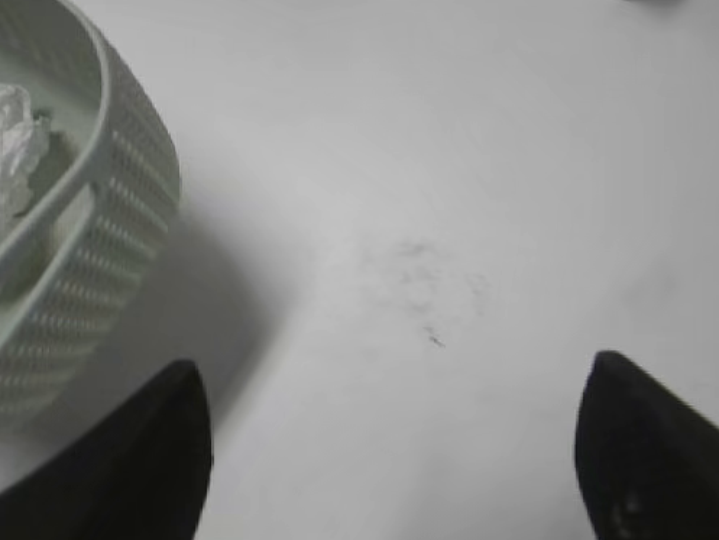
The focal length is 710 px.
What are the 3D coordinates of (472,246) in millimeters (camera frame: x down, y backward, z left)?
(-11, -325, -52)

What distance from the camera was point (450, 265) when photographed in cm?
32.4

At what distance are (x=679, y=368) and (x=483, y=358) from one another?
8.6 cm

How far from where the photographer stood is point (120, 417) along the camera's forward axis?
0.10 m

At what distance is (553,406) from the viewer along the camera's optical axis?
0.31 metres

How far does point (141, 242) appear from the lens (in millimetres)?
223

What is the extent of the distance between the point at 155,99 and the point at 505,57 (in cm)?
17.0

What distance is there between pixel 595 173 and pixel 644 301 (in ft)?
0.21

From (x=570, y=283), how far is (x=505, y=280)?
0.03 metres

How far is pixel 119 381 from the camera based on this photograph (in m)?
0.32

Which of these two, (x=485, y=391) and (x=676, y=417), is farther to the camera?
(x=485, y=391)

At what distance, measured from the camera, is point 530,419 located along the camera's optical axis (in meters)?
0.31

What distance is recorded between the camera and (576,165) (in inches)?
12.99

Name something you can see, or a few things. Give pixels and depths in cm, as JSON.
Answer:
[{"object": "basket", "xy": [110, 222], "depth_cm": 20.0}]

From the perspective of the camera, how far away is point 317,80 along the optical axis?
0.35 m

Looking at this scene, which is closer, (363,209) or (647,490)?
(647,490)

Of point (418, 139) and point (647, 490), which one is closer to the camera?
point (647, 490)

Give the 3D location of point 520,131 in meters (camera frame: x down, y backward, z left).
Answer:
(-0.066, -0.335, -0.077)
